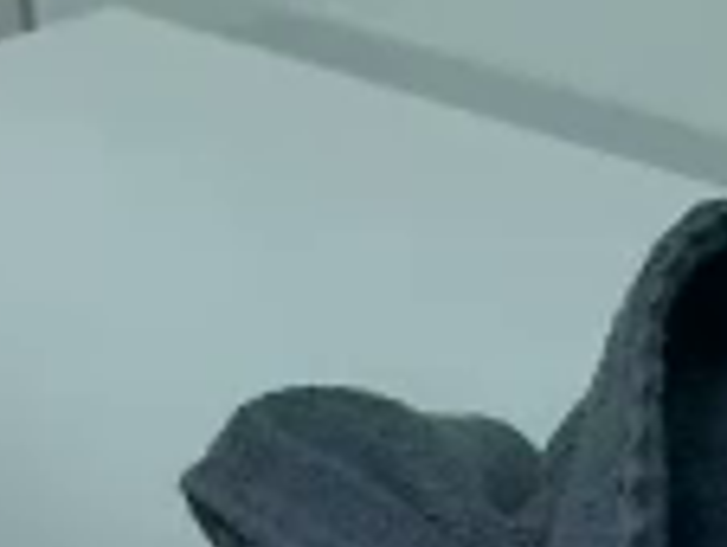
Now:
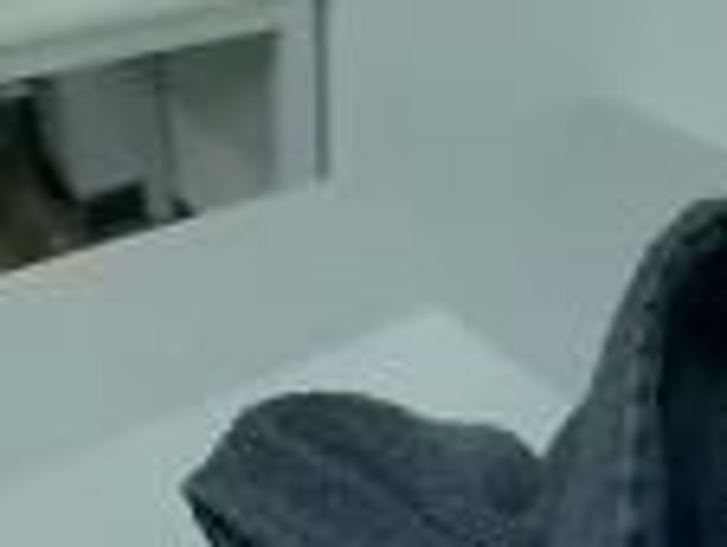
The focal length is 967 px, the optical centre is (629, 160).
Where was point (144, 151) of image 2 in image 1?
out of view
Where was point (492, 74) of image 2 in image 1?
[184, 6]
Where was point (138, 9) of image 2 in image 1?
out of view
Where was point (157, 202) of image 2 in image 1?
out of view
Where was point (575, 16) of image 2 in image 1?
out of view
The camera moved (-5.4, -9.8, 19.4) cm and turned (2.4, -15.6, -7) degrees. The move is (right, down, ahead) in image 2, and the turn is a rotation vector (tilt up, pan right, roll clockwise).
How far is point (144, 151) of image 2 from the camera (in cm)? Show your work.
Same point in image 1: out of view, so can't triangulate
Depth by eye ≈ 197.9 cm
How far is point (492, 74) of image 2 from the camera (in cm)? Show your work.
Same point in image 1: (184, 6)
Lens distortion: too large to triangulate
Depth by eye ≈ 113.9 cm
